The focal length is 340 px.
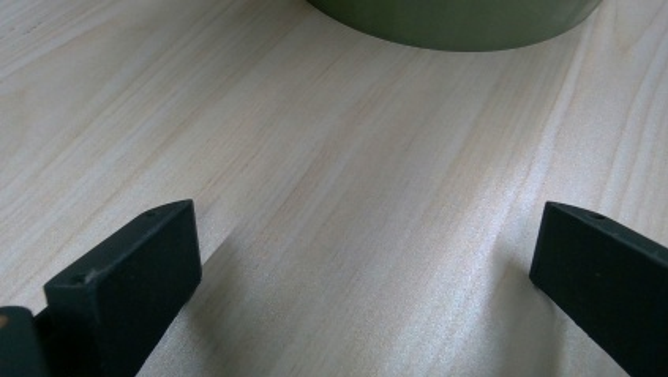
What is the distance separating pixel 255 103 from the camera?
0.408ft

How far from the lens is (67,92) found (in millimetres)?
127

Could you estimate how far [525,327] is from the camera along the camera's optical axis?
0.090 m

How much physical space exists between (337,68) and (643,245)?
10.6 cm

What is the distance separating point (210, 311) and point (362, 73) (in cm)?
9.7

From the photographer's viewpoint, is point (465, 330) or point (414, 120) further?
point (414, 120)

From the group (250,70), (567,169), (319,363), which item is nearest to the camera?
(319,363)

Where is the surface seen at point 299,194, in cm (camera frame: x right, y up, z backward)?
(-1.1, -0.2, -10.8)

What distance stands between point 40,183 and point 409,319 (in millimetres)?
122

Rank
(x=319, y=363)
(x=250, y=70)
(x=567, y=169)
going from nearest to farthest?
(x=319, y=363), (x=567, y=169), (x=250, y=70)

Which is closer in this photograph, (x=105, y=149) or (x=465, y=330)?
(x=465, y=330)

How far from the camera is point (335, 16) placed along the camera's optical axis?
143 millimetres

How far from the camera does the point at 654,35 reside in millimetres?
139

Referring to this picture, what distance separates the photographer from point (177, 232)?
0.076 m

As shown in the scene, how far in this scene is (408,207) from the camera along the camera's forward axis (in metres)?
0.106

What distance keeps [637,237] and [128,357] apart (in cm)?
9.6

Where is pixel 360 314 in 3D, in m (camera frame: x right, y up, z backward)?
(0.007, -0.034, -0.092)

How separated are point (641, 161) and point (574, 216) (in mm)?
67

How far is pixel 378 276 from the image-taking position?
0.316 feet

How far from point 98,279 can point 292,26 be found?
12.3 cm

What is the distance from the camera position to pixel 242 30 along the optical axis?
0.142 meters

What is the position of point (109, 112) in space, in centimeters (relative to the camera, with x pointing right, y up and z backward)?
(-8.1, 2.7, -12.3)
